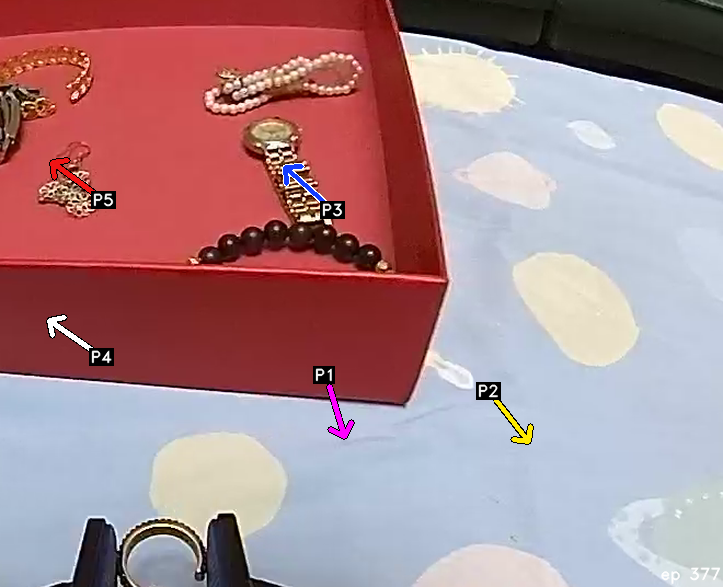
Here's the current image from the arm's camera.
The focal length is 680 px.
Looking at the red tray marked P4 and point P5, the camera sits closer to the red tray marked P4.
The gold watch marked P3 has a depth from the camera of 25.0 cm.
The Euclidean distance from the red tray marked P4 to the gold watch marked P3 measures 11.8 cm.
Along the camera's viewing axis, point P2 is 18.5 cm out.
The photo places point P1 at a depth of 17.9 cm.
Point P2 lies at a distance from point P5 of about 20.7 cm.
